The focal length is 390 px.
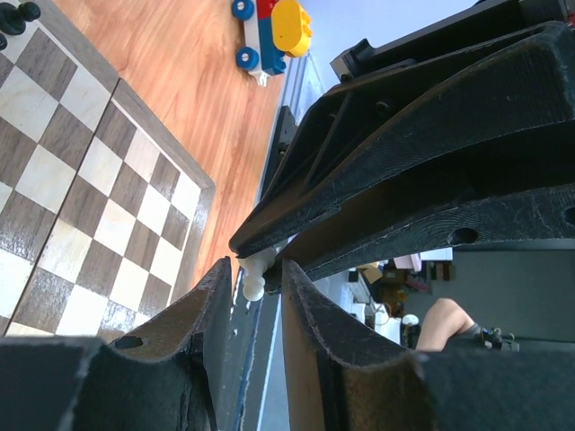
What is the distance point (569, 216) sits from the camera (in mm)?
120

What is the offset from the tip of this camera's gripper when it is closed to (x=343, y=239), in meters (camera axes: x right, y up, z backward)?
(0.034, 0.010, -0.003)

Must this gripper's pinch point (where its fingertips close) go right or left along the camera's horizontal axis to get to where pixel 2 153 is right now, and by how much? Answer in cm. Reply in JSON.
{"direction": "left", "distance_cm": 13.5}

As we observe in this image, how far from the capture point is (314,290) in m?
0.109

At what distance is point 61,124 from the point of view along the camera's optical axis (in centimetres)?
22.3

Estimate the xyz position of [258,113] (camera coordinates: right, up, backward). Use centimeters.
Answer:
(-4.2, 14.4, -54.8)

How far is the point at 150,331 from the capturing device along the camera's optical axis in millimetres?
77

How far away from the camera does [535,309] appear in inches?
178.89

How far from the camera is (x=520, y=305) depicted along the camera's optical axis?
4663 mm

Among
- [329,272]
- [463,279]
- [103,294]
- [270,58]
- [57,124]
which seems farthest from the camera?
[463,279]

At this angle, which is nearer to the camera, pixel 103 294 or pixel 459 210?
pixel 459 210

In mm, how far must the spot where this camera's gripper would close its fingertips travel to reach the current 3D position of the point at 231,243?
16

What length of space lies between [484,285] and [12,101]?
18.546 feet

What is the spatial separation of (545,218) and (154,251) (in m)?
0.251

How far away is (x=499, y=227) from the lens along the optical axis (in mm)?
132

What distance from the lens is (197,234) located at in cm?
35.0

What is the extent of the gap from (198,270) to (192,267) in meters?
0.050

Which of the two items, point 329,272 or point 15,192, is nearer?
point 329,272

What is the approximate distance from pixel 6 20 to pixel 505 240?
0.251m

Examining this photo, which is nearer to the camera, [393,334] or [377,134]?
[377,134]

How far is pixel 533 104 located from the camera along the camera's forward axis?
103mm

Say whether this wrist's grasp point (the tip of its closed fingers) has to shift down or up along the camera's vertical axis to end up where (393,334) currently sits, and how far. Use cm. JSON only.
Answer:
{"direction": "down", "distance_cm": 33.1}

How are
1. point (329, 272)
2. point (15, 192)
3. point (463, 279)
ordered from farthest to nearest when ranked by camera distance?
point (463, 279)
point (15, 192)
point (329, 272)

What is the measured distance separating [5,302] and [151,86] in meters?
0.221

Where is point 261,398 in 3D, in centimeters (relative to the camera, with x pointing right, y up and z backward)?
(-3.4, -23.6, -49.6)

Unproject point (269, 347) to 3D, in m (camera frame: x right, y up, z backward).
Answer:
(-0.026, -0.179, -0.525)

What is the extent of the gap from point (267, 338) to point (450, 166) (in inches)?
16.90
